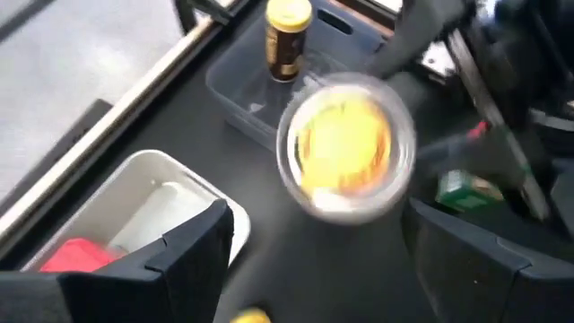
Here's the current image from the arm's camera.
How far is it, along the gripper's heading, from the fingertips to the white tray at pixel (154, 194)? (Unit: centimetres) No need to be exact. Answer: Depth-wise, along the approach, the white tray at pixel (154, 194) lies in front of the fingers by 22 cm.
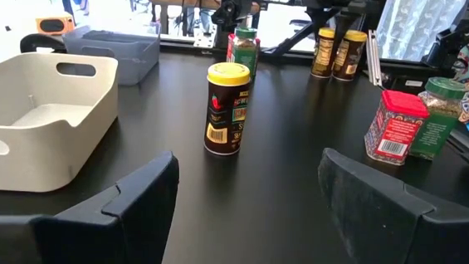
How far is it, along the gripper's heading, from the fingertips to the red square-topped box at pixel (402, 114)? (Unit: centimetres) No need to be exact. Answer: Depth-wise, along the approach, the red square-topped box at pixel (402, 114) lies in front of the fingers by 22 cm.
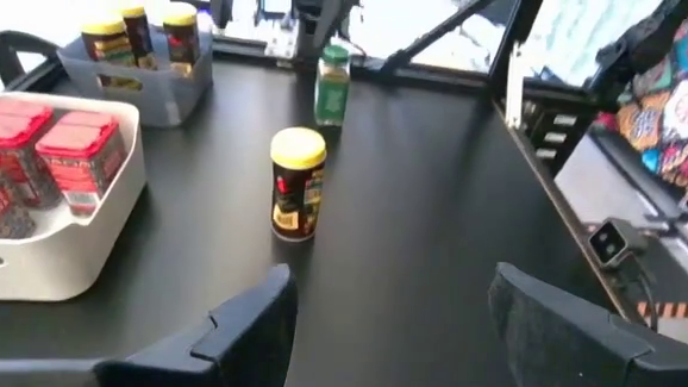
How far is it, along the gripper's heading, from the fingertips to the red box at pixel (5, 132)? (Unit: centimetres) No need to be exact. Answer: Depth-wise, along the approach, the red box at pixel (5, 132) lies in front of the fingers by 23 cm.
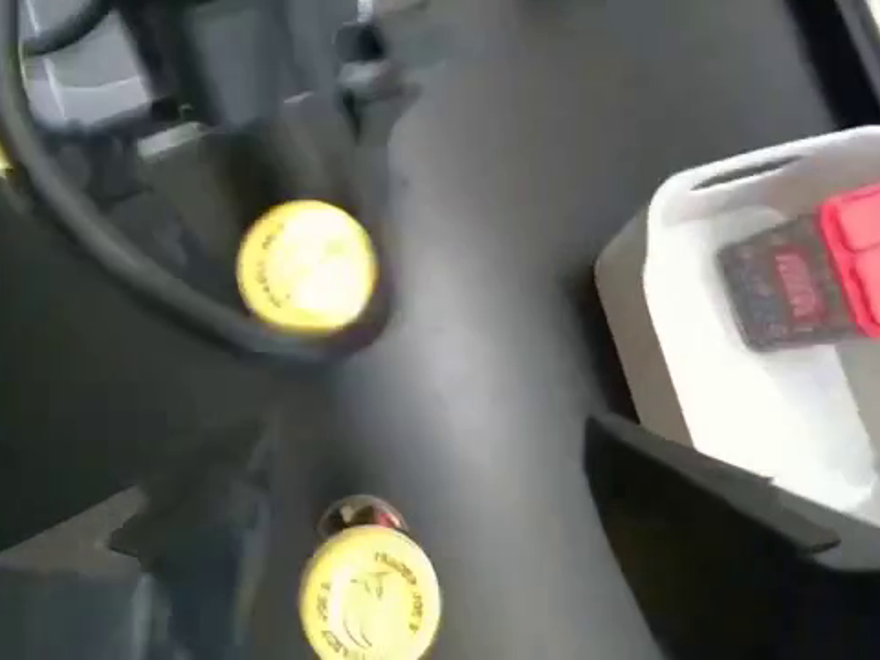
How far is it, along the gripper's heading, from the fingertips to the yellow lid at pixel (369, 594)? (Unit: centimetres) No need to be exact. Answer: Depth-wise, along the approach, the yellow lid at pixel (369, 594) lies in front of the fingers by 7 cm.
